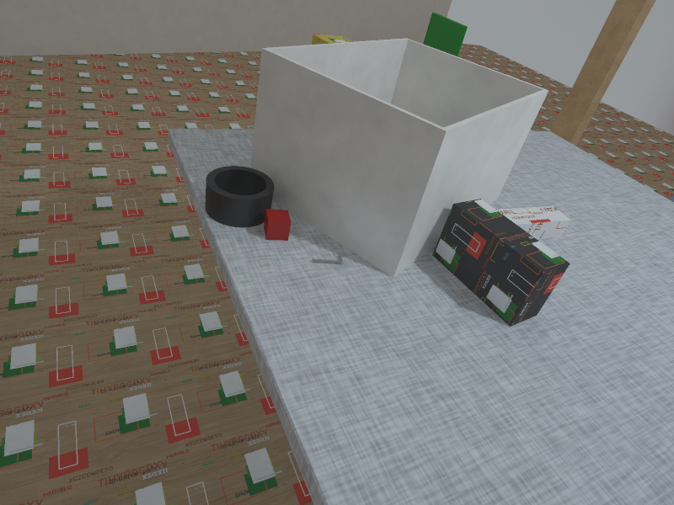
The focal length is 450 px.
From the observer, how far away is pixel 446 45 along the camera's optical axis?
252.4cm

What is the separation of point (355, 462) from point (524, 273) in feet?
1.043

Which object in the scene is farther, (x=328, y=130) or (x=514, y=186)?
(x=514, y=186)

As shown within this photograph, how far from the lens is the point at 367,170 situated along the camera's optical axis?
0.599 meters

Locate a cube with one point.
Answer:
(277, 225)

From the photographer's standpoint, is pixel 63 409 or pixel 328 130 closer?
pixel 328 130

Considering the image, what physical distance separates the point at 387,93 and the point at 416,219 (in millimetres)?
465

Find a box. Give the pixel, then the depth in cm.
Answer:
(498, 261), 60.1 cm

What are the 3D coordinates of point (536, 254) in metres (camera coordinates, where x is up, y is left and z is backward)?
(-0.003, -0.255, -0.580)

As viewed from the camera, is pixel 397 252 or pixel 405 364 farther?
pixel 397 252

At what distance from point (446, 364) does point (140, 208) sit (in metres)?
1.504

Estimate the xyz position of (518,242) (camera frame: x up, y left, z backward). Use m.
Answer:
(0.013, -0.239, -0.595)

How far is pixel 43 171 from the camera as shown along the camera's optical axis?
5.847 ft

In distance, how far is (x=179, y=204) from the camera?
179.0 centimetres

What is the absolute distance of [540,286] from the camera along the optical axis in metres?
0.573

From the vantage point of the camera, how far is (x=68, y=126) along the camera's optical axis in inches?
82.98

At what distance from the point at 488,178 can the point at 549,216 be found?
0.141 meters

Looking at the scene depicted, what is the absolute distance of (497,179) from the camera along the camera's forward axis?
2.732ft

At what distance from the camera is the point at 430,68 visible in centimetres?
90.0
